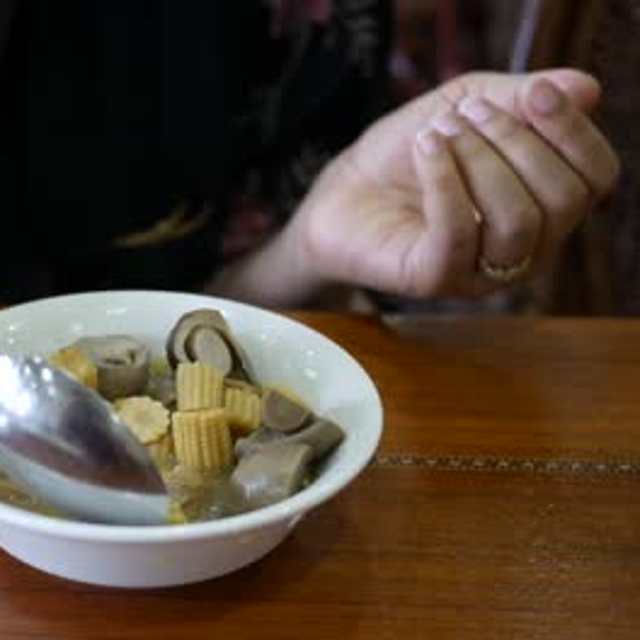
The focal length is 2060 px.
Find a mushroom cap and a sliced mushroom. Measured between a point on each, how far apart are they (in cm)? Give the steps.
Mushroom cap: at (209, 343), depth ~ 68.0 cm
Sliced mushroom: at (309, 435), depth ~ 63.0 cm
Difference across the image ~ 3.9 cm
Depth difference = 68.0 - 63.0 = 5.0 cm
Distance = sqrt(difference across the image**2 + depth difference**2) = sqrt(3.9**2 + 5.0**2) = 6.3 cm
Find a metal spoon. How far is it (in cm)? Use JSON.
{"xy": [42, 410], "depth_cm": 62.3}
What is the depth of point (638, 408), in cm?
72.1
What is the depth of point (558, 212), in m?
0.76
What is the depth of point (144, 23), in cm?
96.2
